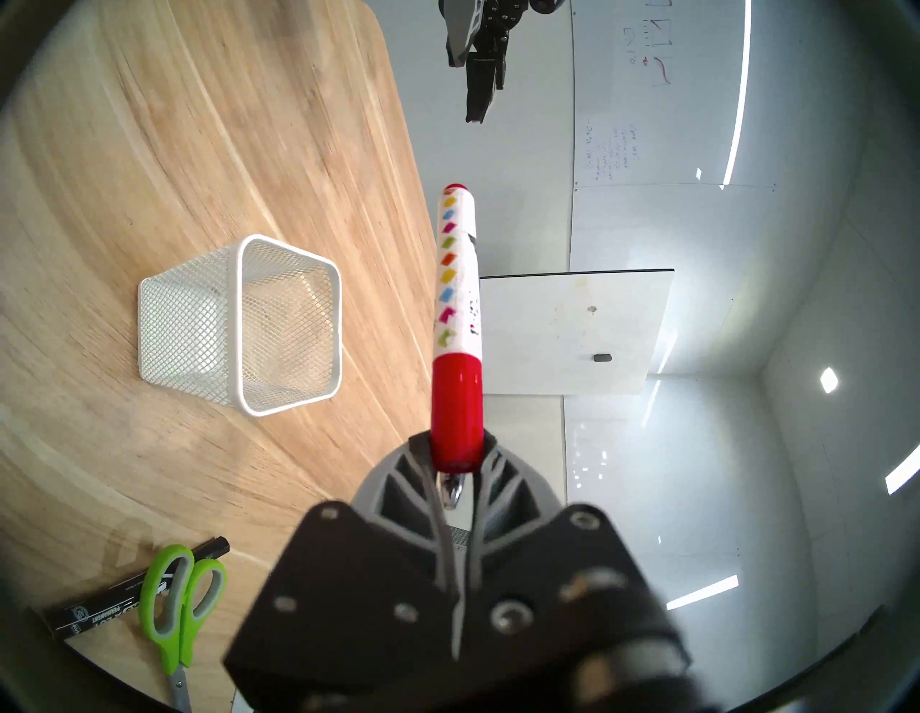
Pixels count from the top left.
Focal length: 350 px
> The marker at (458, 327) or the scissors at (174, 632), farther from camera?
The scissors.
